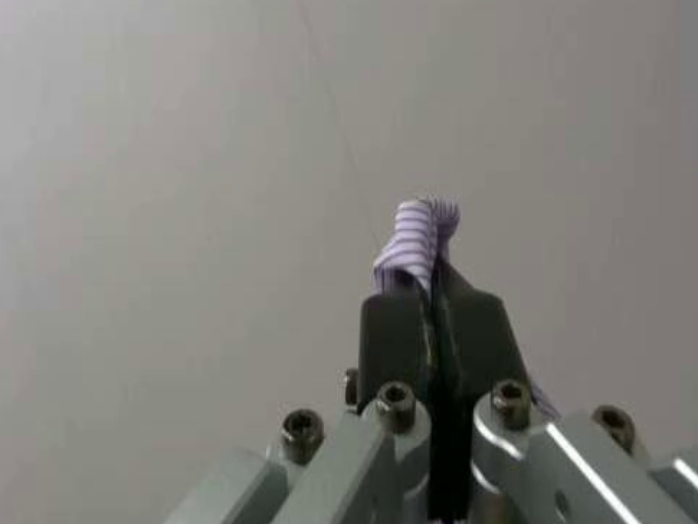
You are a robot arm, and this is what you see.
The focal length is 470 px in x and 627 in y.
Prompt: Quick sanity check: the spot at (495, 402) more than 47 mm out from the camera?
Response: yes

Prompt: What is the direct line distance between the spot at (406, 328) and the spot at (495, 402) (mm)? Number only.
Response: 30

Prompt: The spot at (403, 403) from the spot at (497, 448), distance (mm)? Number only.
Response: 19

Prompt: Work out how far the spot at (497, 448) is from the camera's viewpoint. [mm] Number only.
Response: 88

Prompt: How far off is the spot at (406, 328) from whoever took this picture (mm)? Number only.
Response: 118

Prompt: Tell me which of the spot at (403, 403) and the spot at (413, 311) is more distant from the lens.
Response: spot at (413, 311)

